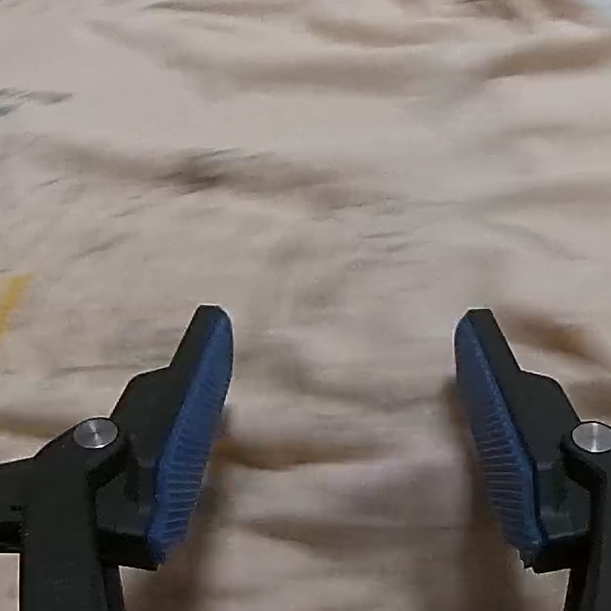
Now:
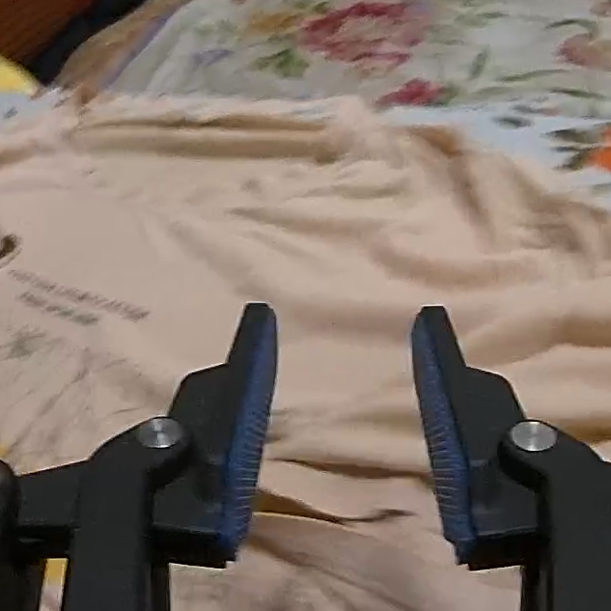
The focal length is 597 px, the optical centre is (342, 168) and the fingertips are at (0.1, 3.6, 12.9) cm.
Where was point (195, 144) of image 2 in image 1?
out of view
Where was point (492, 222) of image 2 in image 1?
out of view
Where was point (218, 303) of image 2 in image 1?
[145, 75]
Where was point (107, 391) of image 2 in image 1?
[28, 167]
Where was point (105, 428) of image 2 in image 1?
[25, 210]
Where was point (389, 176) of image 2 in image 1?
out of view
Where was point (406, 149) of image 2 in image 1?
out of view
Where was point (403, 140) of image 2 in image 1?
out of view
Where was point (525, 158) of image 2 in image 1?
out of view
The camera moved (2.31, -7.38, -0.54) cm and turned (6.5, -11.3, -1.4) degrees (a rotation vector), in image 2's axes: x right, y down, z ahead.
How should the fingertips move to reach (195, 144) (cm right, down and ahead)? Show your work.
In image 1: out of view, so can't triangulate
Depth by eye ≈ 36.1 cm
Right of the camera ≈ -9.1 cm
Down from the camera ≈ -1.5 cm
Offset = (right, down, depth) - fingertips = (-9.1, -1.5, 36.1) - (0.1, 3.6, 12.9) = (-9.2, -5.1, 23.2) cm
Between the fingers? no
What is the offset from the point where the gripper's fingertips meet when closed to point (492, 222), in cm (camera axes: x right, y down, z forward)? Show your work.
In image 1: out of view, so can't triangulate
Depth by eye ≈ 26.7 cm
Right of the camera ≈ 6.9 cm
Down from the camera ≈ 2.5 cm
Offset = (right, down, depth) - fingertips = (6.9, 2.5, 26.7) - (0.1, 3.6, 12.9) = (6.8, -1.1, 13.8) cm
Between the fingers? no
